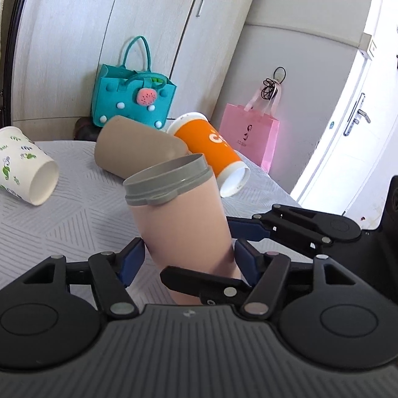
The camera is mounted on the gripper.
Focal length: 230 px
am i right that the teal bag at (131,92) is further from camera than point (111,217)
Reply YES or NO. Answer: YES
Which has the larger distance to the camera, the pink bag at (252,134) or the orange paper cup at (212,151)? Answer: The pink bag
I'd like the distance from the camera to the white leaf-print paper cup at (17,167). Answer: About 16.8 cm
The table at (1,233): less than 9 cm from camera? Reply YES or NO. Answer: NO
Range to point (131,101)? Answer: About 73.1 cm
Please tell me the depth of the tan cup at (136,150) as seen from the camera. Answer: About 25.5 cm
